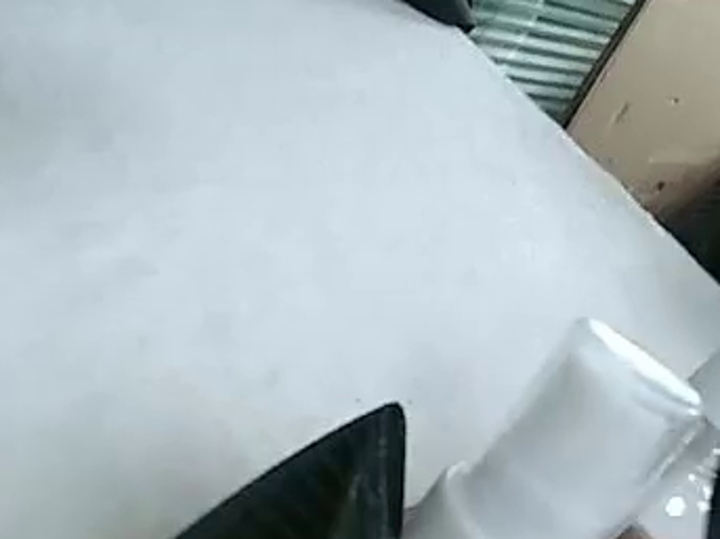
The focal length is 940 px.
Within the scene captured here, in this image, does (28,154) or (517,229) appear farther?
(517,229)

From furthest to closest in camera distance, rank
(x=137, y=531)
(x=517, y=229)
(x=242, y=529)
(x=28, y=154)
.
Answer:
(x=517, y=229), (x=28, y=154), (x=137, y=531), (x=242, y=529)

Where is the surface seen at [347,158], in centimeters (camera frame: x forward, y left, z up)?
(45.5, 0.6, 5.3)

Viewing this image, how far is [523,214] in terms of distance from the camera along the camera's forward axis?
49.8 cm

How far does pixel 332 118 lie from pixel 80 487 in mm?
268

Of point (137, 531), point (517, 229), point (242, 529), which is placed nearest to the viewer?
point (242, 529)

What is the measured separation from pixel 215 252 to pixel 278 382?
0.06 metres

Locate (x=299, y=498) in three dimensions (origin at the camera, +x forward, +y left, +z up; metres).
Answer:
(0.112, 0.007, -0.027)

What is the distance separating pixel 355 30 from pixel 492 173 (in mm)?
133

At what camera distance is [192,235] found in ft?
1.16

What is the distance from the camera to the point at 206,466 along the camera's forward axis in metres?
0.28

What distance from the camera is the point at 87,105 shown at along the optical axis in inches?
15.31

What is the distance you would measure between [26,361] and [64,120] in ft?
0.42

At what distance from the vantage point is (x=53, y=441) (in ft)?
0.86

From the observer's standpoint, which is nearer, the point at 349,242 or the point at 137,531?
the point at 137,531

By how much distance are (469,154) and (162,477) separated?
1.008 feet

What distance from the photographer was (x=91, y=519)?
24.8 cm

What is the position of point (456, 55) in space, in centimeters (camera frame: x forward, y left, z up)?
(63.2, -6.4, 14.3)

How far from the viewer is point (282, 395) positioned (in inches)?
12.30

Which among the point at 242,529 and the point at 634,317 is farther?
the point at 634,317

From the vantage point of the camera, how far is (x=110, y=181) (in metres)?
0.36

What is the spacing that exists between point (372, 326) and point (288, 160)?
0.334ft

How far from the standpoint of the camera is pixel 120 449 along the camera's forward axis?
26.8cm
